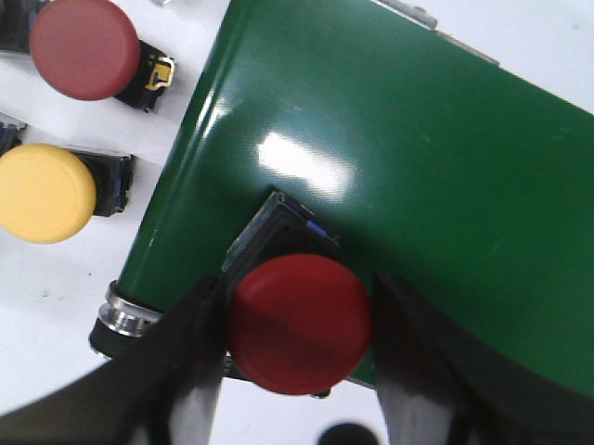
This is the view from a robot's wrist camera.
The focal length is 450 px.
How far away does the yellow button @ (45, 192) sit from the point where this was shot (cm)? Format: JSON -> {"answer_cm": 17.1}
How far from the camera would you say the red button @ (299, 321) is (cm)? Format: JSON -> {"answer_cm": 11.9}
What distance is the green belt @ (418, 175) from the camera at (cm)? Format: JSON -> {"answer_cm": 19.4}
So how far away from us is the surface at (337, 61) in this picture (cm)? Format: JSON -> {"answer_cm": 18.3}
